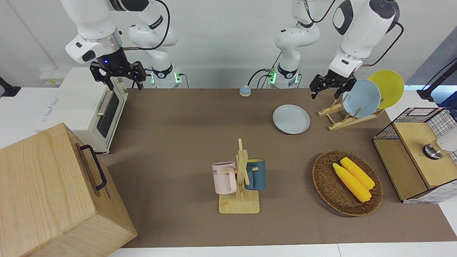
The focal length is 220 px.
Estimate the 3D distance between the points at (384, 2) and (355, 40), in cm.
10.5
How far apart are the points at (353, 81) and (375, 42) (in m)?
0.186
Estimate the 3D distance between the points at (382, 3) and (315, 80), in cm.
27.5
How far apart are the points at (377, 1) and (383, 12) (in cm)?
3.8
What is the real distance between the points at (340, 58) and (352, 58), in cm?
3.1
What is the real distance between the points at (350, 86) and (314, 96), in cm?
12.5
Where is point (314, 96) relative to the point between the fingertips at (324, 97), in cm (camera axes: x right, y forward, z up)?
-4.7, -2.5, -0.1
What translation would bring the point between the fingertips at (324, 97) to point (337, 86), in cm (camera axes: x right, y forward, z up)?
2.1, -6.1, 3.0
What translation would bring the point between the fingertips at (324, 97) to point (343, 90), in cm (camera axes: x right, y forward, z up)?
5.3, -4.3, 2.0
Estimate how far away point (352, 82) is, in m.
0.776
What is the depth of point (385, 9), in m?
0.553
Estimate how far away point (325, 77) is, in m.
0.762
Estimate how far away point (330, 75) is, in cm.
73.7
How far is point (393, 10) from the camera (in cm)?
56.0
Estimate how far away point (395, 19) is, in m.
0.639
